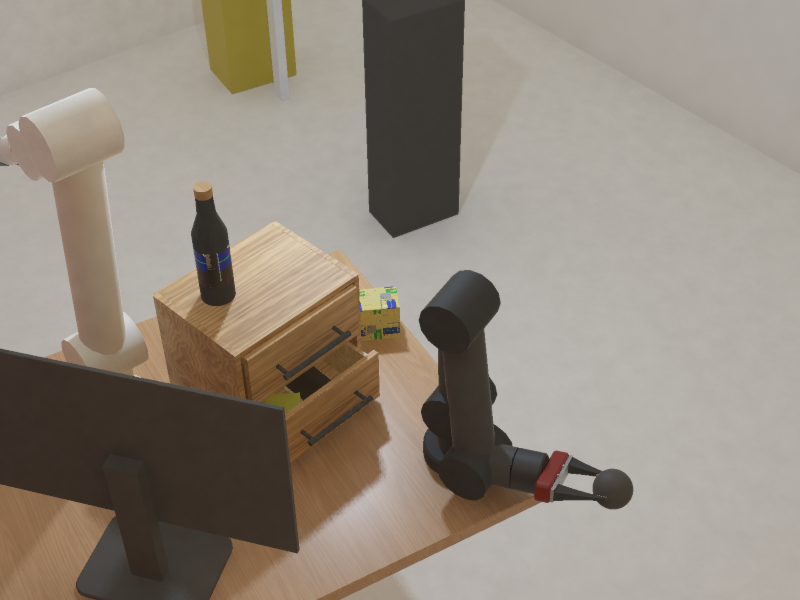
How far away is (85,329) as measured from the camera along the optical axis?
6.656 feet

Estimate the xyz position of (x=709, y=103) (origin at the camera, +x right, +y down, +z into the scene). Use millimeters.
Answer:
(1124, -713, 4361)

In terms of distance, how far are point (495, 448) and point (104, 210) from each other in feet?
2.46

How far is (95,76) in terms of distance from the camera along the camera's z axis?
15.352ft

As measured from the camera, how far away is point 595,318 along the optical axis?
3.63m

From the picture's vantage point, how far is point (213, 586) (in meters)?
1.93

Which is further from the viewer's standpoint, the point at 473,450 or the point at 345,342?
the point at 345,342

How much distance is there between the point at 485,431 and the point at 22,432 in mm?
735

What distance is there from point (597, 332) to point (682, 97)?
4.275ft

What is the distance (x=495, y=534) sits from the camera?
3.04m

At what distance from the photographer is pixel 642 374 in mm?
3450

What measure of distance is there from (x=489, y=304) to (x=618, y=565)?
4.277 feet

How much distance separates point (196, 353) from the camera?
6.762 ft

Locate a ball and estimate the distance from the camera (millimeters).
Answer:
(613, 488), 1946 millimeters

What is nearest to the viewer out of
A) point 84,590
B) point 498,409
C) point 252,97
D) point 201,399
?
point 201,399

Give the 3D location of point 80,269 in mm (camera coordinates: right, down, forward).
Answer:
(-509, -49, 1913)

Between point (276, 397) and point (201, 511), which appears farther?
point (276, 397)

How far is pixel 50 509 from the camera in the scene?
6.768 feet
